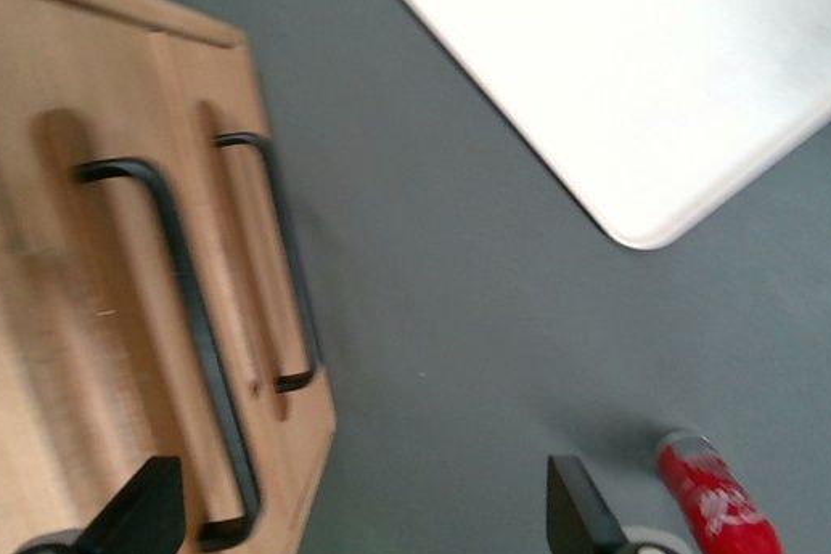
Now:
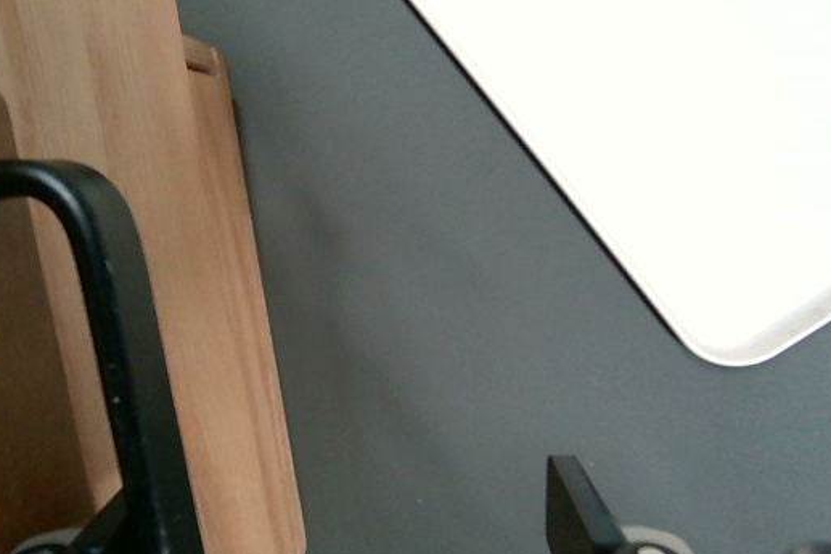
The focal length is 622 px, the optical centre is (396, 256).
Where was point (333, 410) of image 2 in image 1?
[350, 310]
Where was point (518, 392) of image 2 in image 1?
[491, 282]
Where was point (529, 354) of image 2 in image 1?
[498, 252]
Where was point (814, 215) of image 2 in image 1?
[694, 135]
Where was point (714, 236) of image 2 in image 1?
[626, 155]
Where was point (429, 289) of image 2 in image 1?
[420, 210]
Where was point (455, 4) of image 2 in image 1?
out of view
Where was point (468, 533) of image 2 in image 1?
[460, 393]
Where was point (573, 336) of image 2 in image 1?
[529, 236]
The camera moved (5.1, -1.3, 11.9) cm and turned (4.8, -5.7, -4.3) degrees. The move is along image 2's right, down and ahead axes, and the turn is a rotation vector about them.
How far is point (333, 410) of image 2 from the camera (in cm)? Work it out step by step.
Match in image 1: (350, 310)
Lens distortion: small
With the camera's turn undone = (350, 310) rotated by (-4.8, 5.7, 4.3) degrees = (406, 361)
Shift in x = 406 − 333 = 73 px
Pixels from centre = 406 − 396 = 10 px
Depth = (focal length × move right − pixels from centre × move ahead) ÷ shift = (622 × 5.1 − 10 × 11.9) ÷ 73 = (3172.2 − 119) ÷ 73 = 3053.2 ÷ 73 = 41.8 cm
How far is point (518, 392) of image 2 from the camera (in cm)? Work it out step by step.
Match in image 1: (491, 282)
Lens distortion: small
With the camera's turn undone = (491, 282) rotated by (-4.8, 5.7, 4.3) degrees = (552, 345)
Shift in y = 345 − 392 = -47 px
Pixels from centre = 345 − 256 = 89 px
Depth = (focal length × move down − pixels from centre × move ahead) ÷ shift = (622 × (-1.3) − 89 × 11.9) ÷ (-47) = (-808.6 − 1059.1) ÷ (-47) = -1867.7 ÷ (-47) = 39.7 cm
